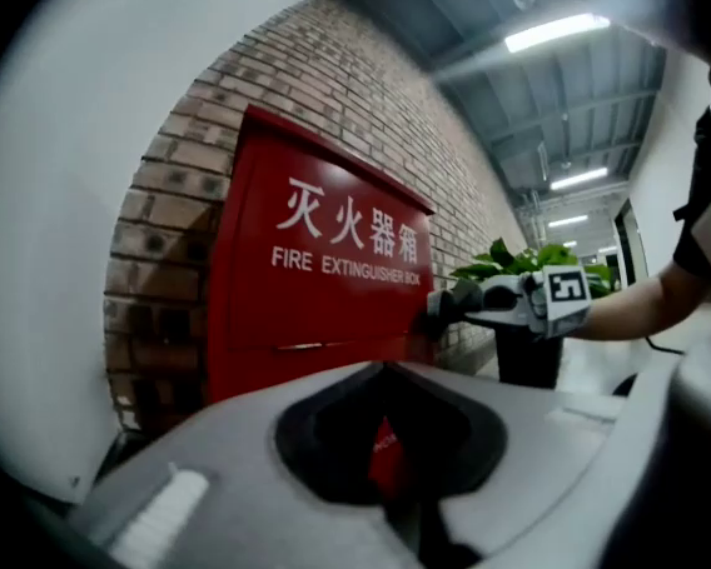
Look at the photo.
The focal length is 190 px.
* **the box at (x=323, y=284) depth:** 20.3 centimetres
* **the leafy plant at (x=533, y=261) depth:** 41.1 centimetres
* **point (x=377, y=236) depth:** 25.6 centimetres
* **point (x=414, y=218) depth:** 32.0 centimetres
